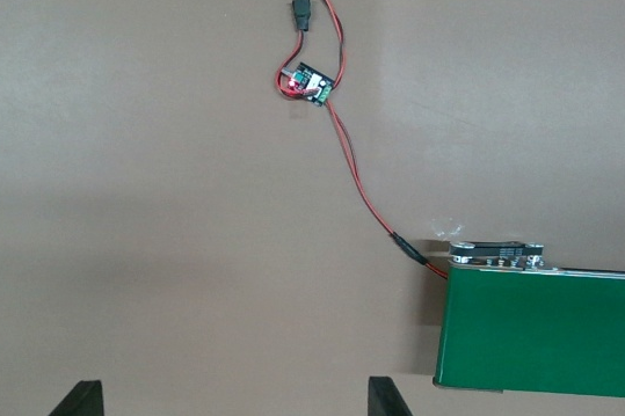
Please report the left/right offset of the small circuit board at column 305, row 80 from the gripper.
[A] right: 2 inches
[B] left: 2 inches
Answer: A
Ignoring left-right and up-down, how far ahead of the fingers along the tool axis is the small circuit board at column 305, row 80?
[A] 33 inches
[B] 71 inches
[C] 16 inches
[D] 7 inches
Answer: C
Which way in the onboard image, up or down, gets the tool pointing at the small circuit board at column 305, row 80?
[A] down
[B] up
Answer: B
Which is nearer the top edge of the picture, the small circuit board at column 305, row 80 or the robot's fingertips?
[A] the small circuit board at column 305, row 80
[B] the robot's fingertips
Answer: A
